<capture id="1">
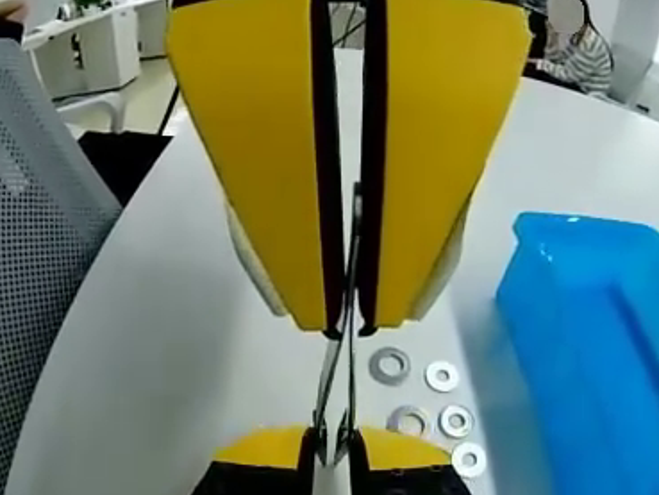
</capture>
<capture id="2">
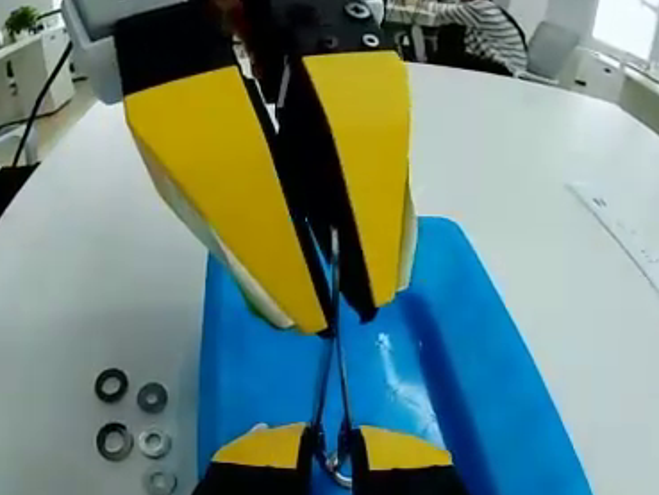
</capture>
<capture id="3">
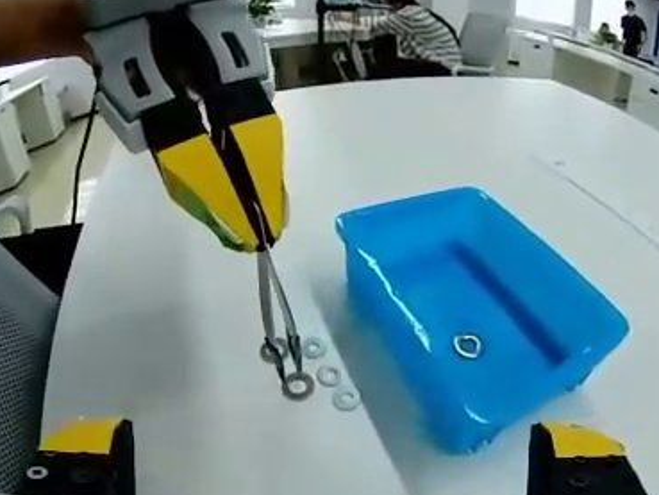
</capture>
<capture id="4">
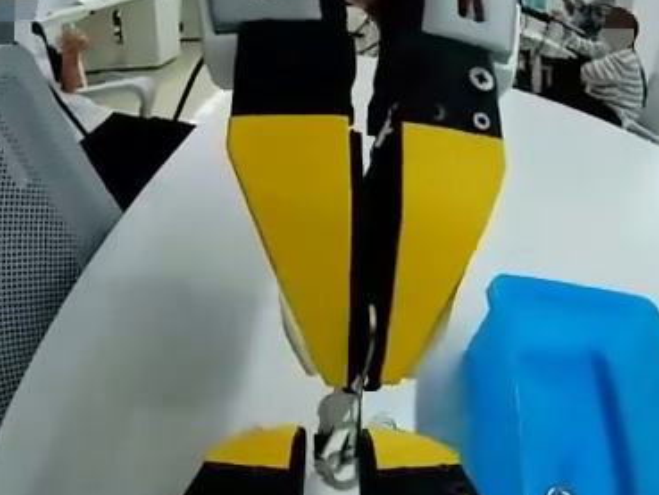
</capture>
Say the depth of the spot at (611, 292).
16.4 cm

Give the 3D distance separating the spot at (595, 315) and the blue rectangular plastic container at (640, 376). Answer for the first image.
4.9 cm

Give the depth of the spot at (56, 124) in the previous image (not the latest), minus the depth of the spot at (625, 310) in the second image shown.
288.9 cm

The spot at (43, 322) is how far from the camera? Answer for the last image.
19.6 cm

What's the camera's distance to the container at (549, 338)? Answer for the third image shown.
21.5 cm

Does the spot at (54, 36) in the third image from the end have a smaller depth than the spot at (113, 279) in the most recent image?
No

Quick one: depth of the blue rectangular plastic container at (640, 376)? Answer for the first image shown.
15.2 cm

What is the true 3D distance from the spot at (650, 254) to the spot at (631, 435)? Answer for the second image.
21.3 cm

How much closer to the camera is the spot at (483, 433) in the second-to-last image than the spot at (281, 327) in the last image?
5.7 cm

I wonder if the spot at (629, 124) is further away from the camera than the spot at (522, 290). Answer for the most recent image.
Yes

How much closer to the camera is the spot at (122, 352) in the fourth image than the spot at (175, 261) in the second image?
5.4 cm

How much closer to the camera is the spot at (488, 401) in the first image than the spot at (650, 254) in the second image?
11.6 cm

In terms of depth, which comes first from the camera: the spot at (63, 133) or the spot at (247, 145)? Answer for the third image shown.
The spot at (247, 145)

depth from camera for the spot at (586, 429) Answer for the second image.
14.9 cm

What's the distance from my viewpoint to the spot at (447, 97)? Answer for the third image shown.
68.9 cm

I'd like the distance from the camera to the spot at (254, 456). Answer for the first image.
8.2 cm

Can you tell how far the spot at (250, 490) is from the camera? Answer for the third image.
15.7 cm

